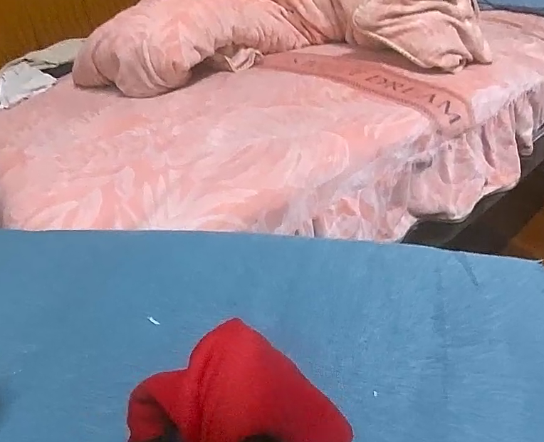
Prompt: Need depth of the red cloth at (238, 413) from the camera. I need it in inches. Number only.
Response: 3.7

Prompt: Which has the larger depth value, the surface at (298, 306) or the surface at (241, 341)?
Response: surface at (298, 306)

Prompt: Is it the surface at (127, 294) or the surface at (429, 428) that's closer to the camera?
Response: surface at (429, 428)

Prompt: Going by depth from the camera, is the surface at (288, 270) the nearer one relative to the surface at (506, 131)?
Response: Yes

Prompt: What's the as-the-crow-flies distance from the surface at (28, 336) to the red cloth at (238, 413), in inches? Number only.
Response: 9.3

